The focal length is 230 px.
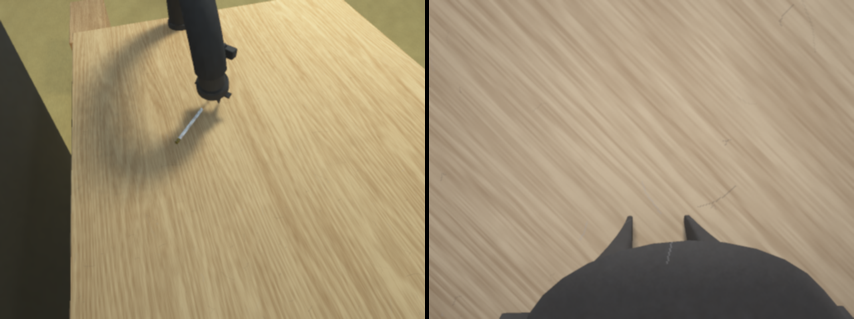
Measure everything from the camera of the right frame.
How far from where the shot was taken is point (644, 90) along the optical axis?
0.385 ft

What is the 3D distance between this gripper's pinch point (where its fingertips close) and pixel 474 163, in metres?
0.11

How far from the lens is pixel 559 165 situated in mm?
127

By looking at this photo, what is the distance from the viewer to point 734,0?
0.11 metres

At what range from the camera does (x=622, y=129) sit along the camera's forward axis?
12.1cm

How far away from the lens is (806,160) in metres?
0.11

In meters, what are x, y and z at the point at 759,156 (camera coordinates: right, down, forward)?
(0.060, -0.002, 0.115)

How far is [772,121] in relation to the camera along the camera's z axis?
0.368ft

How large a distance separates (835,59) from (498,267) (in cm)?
21.3

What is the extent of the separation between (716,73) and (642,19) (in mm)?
46

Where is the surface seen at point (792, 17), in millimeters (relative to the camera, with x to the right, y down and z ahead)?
(71, -67, 106)

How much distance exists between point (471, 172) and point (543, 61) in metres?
0.08

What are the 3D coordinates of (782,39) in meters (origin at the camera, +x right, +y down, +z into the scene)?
(0.067, -0.057, 0.108)

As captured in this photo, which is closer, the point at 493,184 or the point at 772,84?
the point at 772,84

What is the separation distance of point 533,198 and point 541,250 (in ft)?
0.10

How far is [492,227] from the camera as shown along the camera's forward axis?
0.14 m

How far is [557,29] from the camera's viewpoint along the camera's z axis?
119mm

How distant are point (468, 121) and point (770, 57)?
0.543 ft

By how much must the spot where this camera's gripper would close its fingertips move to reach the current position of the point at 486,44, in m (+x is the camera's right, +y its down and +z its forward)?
(-0.094, -0.095, 0.003)

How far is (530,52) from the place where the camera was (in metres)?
0.12

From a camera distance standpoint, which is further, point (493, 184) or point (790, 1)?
point (493, 184)

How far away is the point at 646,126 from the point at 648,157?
0.054 ft

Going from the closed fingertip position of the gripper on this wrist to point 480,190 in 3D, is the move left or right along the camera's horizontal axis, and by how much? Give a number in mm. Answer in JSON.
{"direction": "left", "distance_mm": 104}
